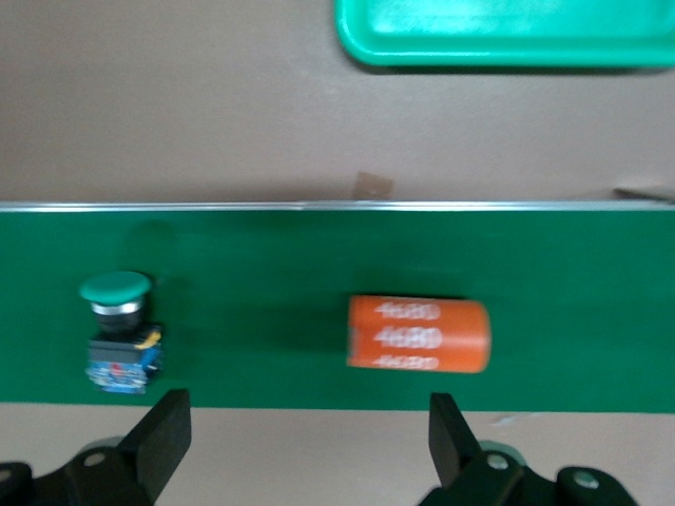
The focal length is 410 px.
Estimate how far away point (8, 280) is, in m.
0.279
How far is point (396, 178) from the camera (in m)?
0.315
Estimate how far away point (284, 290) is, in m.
0.270
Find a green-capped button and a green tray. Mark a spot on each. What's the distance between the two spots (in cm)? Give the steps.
Green-capped button: at (111, 289), depth: about 25.7 cm
Green tray: at (383, 32), depth: about 28.2 cm
Gap across the image: about 24.9 cm
Depth gap = 28.2 - 25.7 = 2.5 cm
Distance = sqrt(gap across the image^2 + depth gap^2) = sqrt(24.9^2 + 2.5^2) = 25.0 cm
